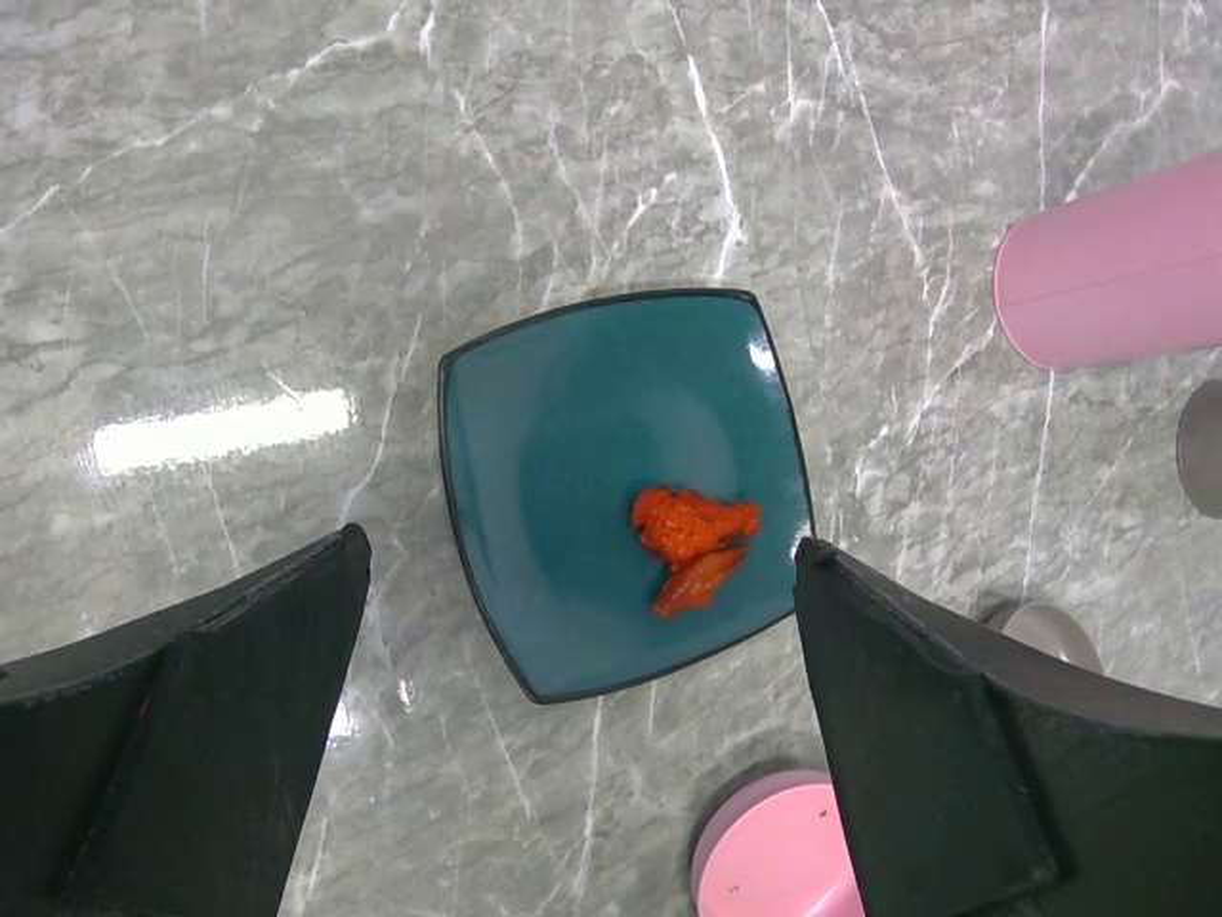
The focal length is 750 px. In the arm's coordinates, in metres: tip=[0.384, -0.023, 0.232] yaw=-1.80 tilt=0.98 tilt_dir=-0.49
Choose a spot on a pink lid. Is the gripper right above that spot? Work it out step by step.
Pink lid: pixel (770, 851)
Going straight down, the gripper lands at: (436, 521)
Gap right in the image ~ 0.184 m
Gap up in the image ~ -0.182 m
Image right, in the arm's axes = (cos(yaw), sin(yaw)) = (cos(-1.80), sin(-1.80)) = (-0.227, -0.974)
Image up, in the arm's axes = (-sin(yaw), cos(yaw)) = (0.974, -0.227)
Move = gap right * image right + gap up * image up = 0.184 * (-0.227, -0.974) + (-0.182) * (0.974, -0.227) = (-0.219, -0.138) m
New position = tip + move = (0.384, -0.023) + (-0.219, -0.138) = (0.165, -0.161) m
Length of the move = sqrt((-0.219)**2 + (-0.138)**2) = 0.259 m
Lined up (within 0.02 m)? 0.259 >= 0.02, so no
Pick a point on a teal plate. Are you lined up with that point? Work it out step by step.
Teal plate: pixel (583, 405)
Going straight down, the gripper lands at: (436, 521)
Gap right in the image ~ 0.066 m
Gap up in the image ~ 0.055 m
Image right, in the arm's axes = (cos(yaw), sin(yaw)) = (cos(-1.80), sin(-1.80)) = (-0.227, -0.974)
Image up, in the arm's axes = (-sin(yaw), cos(yaw)) = (0.974, -0.227)
Move = gap right * image right + gap up * image up = 0.066 * (-0.227, -0.974) + 0.055 * (0.974, -0.227) = (0.039, -0.077) m
New position = tip + move = (0.384, -0.023) + (0.039, -0.077) = (0.423, -0.100) m
Length of the move = sqrt(0.039**2 + (-0.077)**2) = 0.086 m
Lined up (within 0.02 m)? 0.086 >= 0.02, so no
